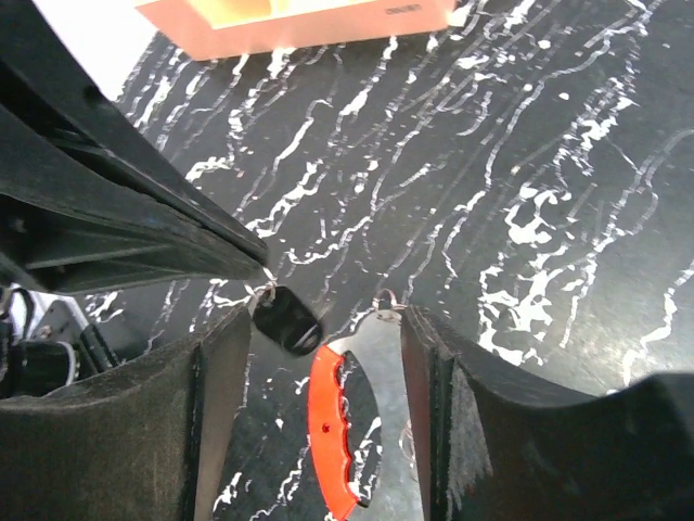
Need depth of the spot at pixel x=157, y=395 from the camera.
7.2 cm
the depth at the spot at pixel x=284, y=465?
31.6 cm
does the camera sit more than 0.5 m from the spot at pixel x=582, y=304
nope
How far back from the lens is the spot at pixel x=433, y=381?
9.9 cm
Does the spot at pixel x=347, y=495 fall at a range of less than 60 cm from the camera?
yep
